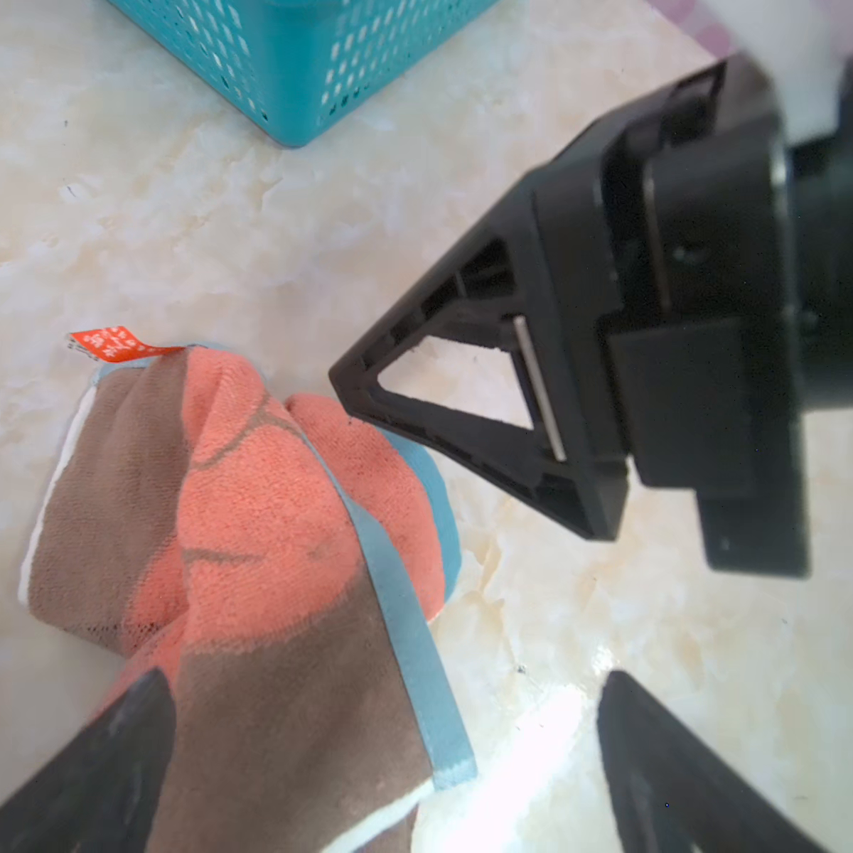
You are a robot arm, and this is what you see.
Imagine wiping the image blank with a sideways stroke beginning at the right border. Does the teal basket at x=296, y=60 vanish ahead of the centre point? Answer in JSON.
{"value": "no"}
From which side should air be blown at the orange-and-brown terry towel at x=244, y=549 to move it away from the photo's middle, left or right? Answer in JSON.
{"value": "right"}
